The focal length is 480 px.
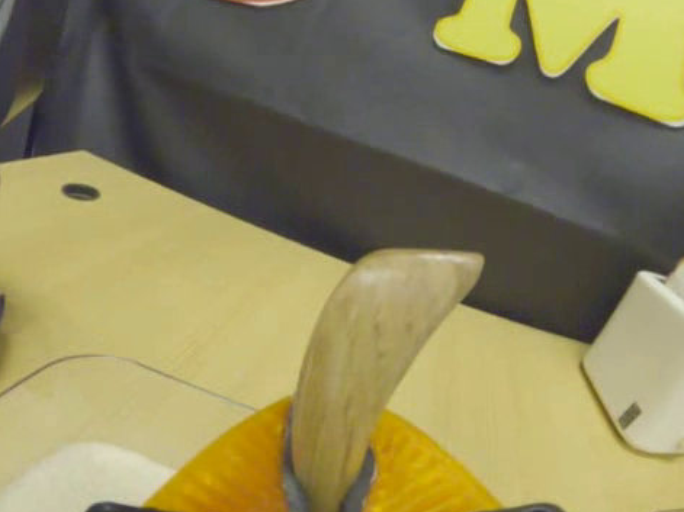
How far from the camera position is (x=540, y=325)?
2.129 ft

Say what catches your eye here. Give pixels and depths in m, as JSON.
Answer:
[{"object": "toaster", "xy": [674, 373], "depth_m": 0.358}, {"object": "wooden spoon", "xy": [360, 373], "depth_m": 0.098}]

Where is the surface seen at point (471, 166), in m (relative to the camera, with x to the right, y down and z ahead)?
(0.173, -0.134, 0.609)

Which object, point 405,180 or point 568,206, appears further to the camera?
point 405,180

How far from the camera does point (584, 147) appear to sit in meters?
0.543

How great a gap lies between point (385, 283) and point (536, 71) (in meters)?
0.582

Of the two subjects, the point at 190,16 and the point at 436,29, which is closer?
the point at 436,29

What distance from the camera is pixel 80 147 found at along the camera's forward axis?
2.921ft

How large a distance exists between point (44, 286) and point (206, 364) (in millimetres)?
181

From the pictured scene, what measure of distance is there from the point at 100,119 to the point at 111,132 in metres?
0.047

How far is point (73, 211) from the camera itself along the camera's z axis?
1.851ft

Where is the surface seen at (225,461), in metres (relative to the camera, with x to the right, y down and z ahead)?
(-0.027, 0.056, 0.102)

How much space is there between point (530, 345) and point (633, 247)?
20.2cm

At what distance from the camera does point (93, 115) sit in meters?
0.868

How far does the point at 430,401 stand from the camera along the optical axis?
1.361 ft

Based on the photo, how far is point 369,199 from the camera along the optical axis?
2.232ft

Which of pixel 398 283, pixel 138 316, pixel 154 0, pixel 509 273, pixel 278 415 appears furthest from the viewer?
pixel 154 0

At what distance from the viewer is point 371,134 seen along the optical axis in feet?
2.143
